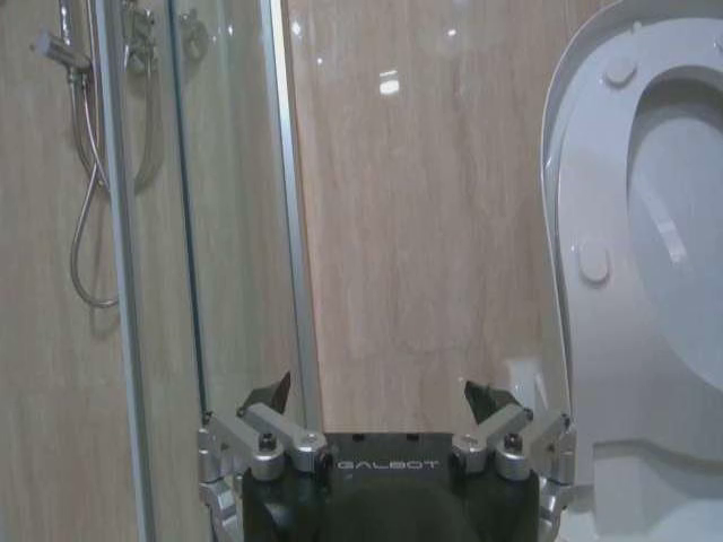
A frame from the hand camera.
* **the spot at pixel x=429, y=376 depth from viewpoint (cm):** 73.9
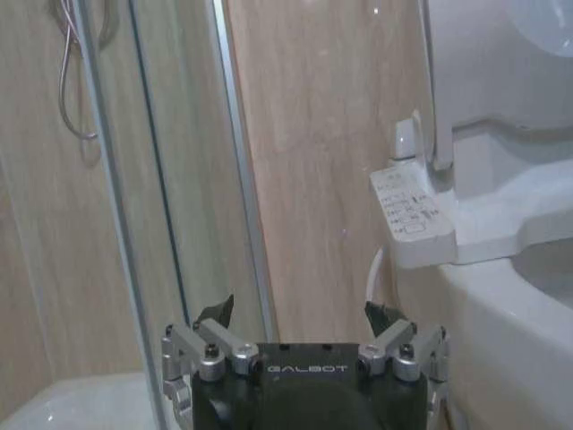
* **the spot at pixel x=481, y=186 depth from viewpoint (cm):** 42.7
